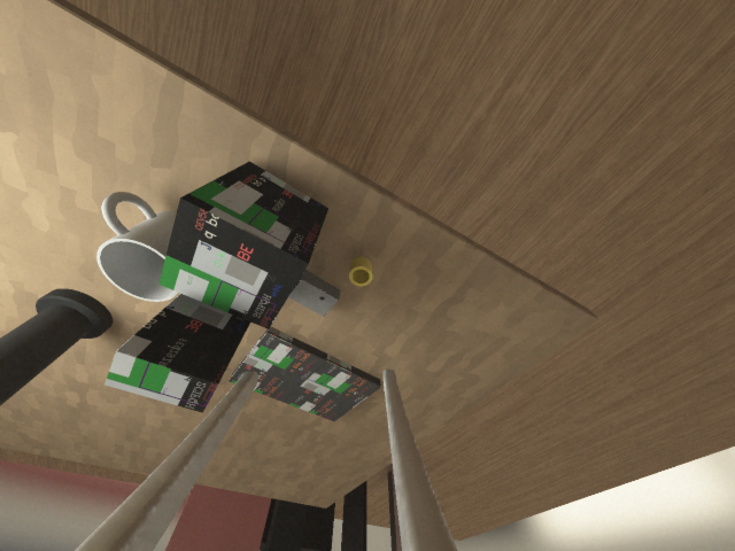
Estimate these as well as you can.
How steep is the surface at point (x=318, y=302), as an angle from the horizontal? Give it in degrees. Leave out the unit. 2
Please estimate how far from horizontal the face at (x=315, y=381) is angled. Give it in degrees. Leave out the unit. 0
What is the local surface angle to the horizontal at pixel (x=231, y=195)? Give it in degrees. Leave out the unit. 90
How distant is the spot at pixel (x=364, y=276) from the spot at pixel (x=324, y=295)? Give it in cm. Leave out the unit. 6
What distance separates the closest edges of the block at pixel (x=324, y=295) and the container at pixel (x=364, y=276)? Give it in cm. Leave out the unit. 4
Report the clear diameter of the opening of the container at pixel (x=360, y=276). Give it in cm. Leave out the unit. 2
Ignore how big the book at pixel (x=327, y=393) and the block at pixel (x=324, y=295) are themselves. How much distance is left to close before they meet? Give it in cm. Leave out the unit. 9
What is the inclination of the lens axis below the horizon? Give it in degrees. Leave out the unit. 56
